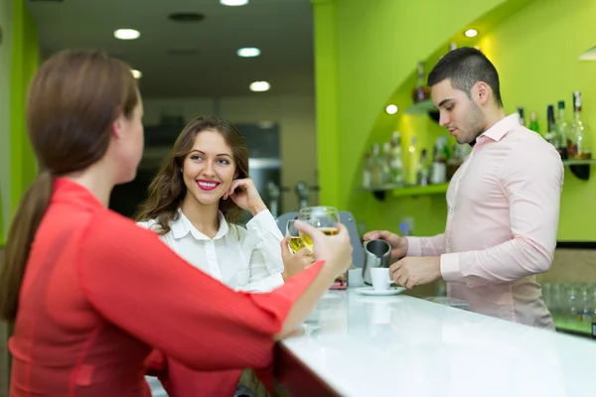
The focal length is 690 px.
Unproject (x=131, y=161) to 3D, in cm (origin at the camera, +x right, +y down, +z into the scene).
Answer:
(-29, -6, 118)

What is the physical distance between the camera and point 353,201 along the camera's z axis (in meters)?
5.25

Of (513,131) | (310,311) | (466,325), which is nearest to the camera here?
(310,311)

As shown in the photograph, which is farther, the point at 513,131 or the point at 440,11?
the point at 440,11

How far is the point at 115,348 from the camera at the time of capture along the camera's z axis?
42.9 inches

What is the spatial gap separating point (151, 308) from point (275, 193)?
6.00m

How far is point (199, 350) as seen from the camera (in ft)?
3.39

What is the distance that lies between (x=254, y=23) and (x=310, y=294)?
5.20 meters

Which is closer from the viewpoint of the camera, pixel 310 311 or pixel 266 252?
pixel 310 311

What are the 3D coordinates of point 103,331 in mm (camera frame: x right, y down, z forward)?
(-298, 205, 1060)

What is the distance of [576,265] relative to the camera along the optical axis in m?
3.07

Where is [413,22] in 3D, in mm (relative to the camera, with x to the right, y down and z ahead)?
(701, -1068, 4180)

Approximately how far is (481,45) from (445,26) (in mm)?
222

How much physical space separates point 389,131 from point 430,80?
92.0 inches

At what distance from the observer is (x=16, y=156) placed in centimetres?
532

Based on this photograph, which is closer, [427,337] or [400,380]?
[400,380]

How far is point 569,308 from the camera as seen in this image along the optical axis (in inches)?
113

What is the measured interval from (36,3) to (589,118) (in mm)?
4335

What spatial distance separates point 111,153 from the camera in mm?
1145

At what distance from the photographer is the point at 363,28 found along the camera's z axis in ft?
16.3

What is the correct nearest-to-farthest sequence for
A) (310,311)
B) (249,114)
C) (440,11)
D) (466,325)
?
(310,311)
(466,325)
(440,11)
(249,114)

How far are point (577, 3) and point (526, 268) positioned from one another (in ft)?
4.99

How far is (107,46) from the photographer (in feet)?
22.0
